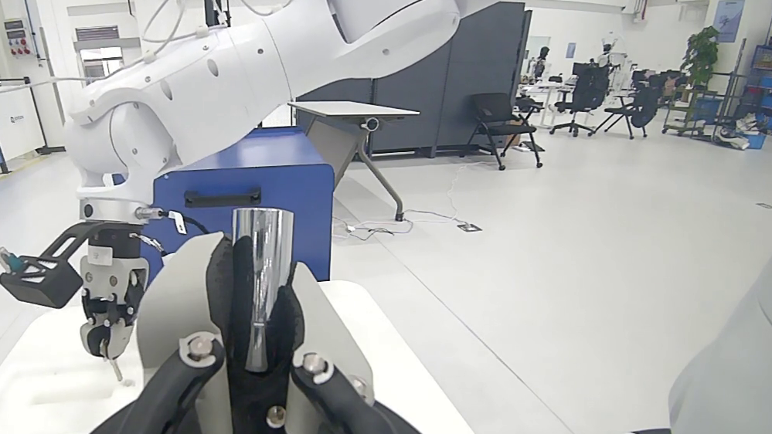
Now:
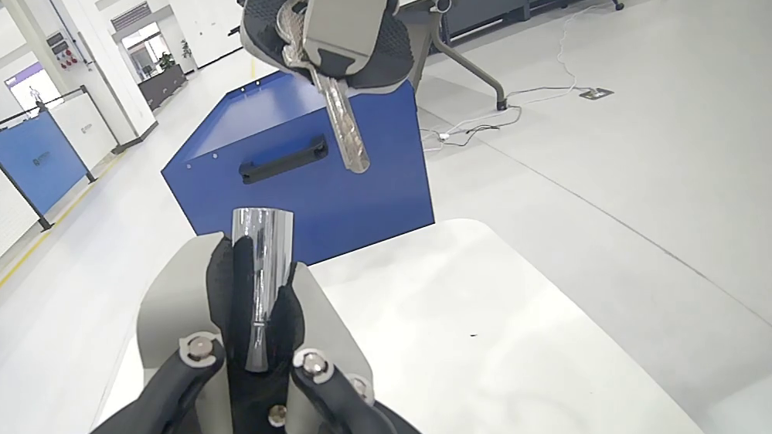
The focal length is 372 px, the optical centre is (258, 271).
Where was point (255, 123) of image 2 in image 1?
[202, 162]
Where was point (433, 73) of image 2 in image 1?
[352, 176]
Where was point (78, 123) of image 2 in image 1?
[9, 111]
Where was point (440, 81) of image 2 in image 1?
[357, 184]
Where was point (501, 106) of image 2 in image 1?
[398, 218]
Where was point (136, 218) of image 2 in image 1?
[44, 222]
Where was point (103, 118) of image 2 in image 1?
[37, 115]
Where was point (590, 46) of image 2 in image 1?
[472, 191]
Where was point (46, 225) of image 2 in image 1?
out of view
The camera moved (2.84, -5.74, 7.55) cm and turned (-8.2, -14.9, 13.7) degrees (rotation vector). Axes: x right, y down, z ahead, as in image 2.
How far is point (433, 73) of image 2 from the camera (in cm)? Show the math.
In image 1: (352, 176)
Lens distortion: small
Corrected for the turn = (352, 176) rotated by (8.2, 14.9, -13.7) degrees = (435, 68)
Parallax in y = 68 - 73 = -5 px, too small to triangulate
Depth ≈ 314.4 cm
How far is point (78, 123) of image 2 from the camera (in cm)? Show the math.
In image 1: (9, 111)
Lens distortion: too large to triangulate
Depth ≈ 531.2 cm
